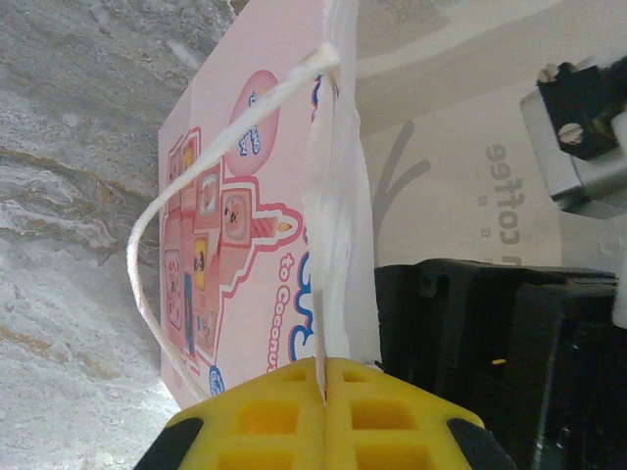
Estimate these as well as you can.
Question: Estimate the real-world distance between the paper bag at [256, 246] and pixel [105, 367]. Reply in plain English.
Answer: That's roughly 9.4 in.

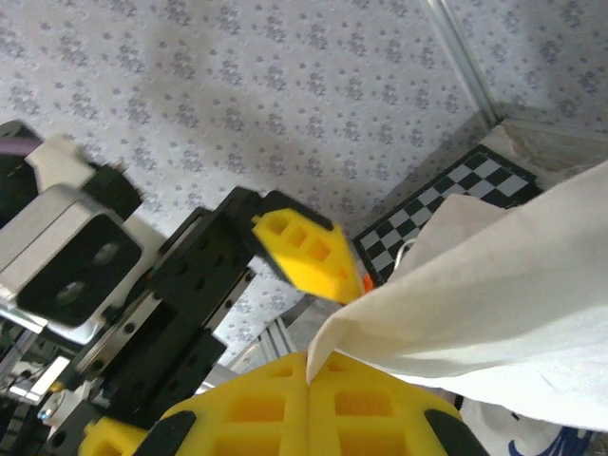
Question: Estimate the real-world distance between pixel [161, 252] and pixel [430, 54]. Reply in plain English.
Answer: That's roughly 32.3 in.

